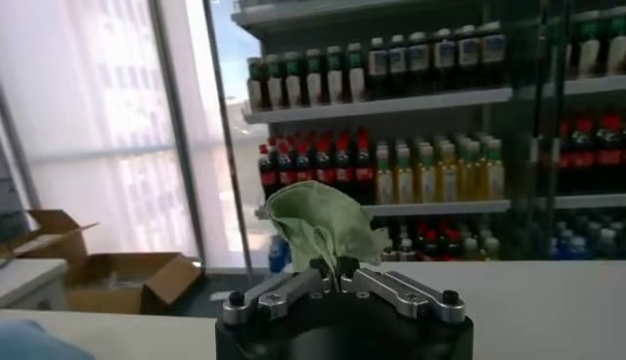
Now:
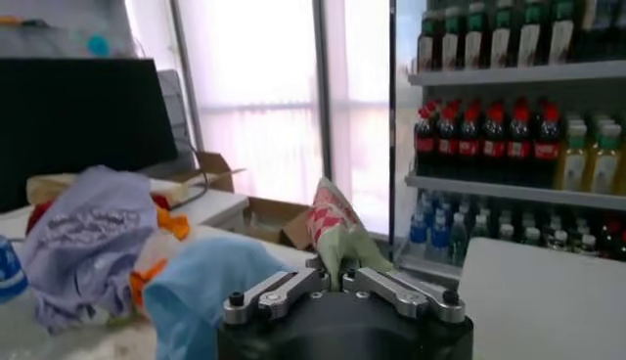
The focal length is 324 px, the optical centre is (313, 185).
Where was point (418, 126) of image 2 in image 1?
[260, 162]
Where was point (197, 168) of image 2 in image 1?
[33, 230]
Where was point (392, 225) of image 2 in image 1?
[248, 259]
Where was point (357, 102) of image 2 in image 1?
[218, 142]
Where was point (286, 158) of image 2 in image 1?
[146, 206]
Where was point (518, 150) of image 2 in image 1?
[343, 175]
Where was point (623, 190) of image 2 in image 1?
[420, 199]
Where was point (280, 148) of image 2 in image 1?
[138, 195]
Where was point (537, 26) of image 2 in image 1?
[339, 72]
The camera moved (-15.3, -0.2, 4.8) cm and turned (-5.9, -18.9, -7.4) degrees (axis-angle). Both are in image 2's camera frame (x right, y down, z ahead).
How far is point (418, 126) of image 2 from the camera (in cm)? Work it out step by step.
Match in image 1: (260, 162)
Lens distortion: small
With the camera's turn undone = (260, 162) rotated by (5.9, 18.9, 7.4) degrees = (373, 128)
Disparity in x = 373 - 418 = -45 px
Pixels from centre = 373 - 313 = 60 px
Depth = (focal length * move right - pixels from centre * move ahead) / disparity = (324 * (-15.3) - 60 * 4.8) / (-45) = (-4957.2 - 288) / (-45) = -5245.2 / (-45) = 116.6 cm
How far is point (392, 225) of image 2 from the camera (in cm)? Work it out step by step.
Match in image 1: (248, 259)
Lens distortion: small
With the camera's turn undone = (248, 259) rotated by (5.9, 18.9, 7.4) degrees = (349, 222)
Disparity in x = 349 - 392 = -43 px
Pixels from centre = 349 - 313 = 36 px
Depth = (focal length * move right - pixels from centre * move ahead) / disparity = (324 * (-15.3) - 36 * 4.8) / (-43) = (-4957.2 - 172.8) / (-43) = -5130 / (-43) = 119.3 cm
